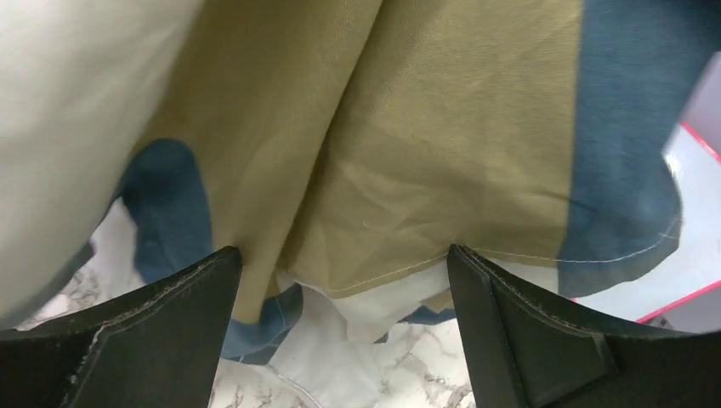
Given 11 inches, is the tan pillowcase at (409,127) nearer the camera than that? Return JSON.
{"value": true}

Let me know the depth of the surface at (259,391). Use inches. Round it. Return JSON.
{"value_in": 13}

which one closer to camera, the surface at (401,369) or the surface at (468,281)? Return JSON.
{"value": "surface at (468,281)"}

Kindly provide the distance between the surface at (259,391) and the tan pillowcase at (409,127). Use inches. Round it. Return JSON.
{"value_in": 12}

What's the range from the camera to the surface at (385,299) (inches)? Round it. Return JSON.
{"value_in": 6}

how far between the surface at (346,202) and the surface at (385,299)
Use inches. Round it. Return JSON.
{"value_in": 2}

Figure out whether the surface at (383,87) or the surface at (267,276) is nearer the camera. Return JSON.
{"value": "surface at (383,87)"}

